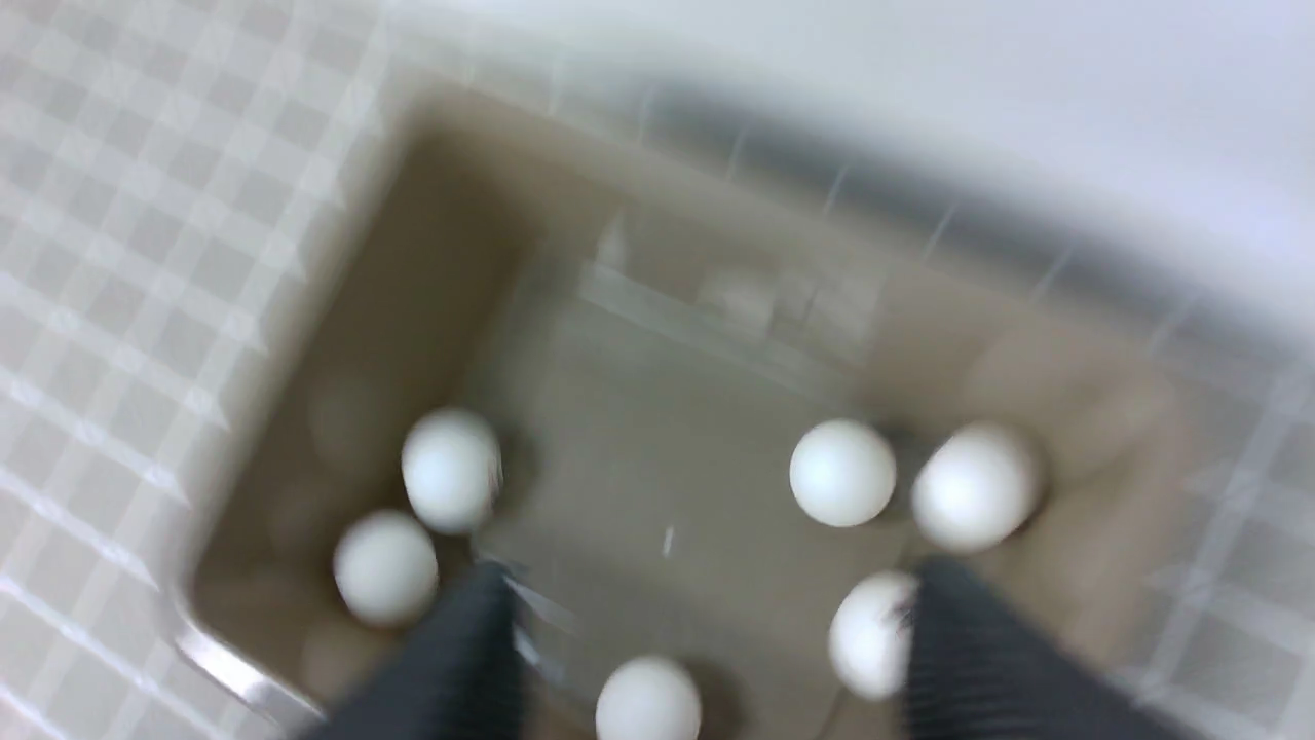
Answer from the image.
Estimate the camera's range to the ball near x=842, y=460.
34.6 centimeters
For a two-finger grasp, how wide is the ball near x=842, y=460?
4.0 centimeters
